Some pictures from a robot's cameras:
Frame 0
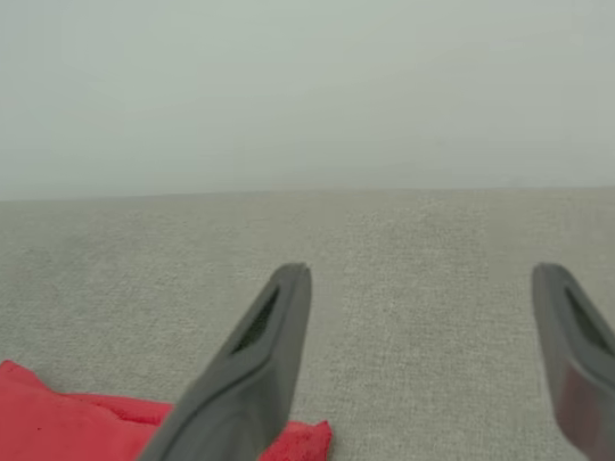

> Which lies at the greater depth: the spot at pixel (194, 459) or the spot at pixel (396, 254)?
The spot at pixel (396, 254).
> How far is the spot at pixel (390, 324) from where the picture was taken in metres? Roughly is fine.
0.34 meters.
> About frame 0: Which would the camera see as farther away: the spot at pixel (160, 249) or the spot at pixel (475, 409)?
The spot at pixel (160, 249).
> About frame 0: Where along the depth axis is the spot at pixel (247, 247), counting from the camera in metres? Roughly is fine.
0.46 meters.
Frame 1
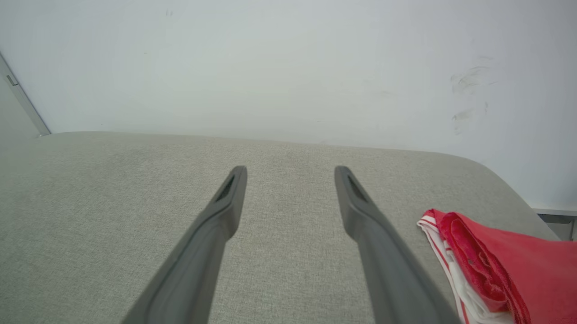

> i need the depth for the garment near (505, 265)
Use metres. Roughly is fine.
0.19 meters.
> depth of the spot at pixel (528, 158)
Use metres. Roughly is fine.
0.59 meters.
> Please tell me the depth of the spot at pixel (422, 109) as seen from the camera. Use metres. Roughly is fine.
0.57 meters.
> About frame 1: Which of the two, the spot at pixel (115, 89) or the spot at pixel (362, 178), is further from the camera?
The spot at pixel (115, 89).
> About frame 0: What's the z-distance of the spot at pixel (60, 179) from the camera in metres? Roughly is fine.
0.87 meters.
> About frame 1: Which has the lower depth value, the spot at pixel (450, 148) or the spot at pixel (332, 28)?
The spot at pixel (332, 28).
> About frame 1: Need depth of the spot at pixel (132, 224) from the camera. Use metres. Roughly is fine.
0.28 meters.
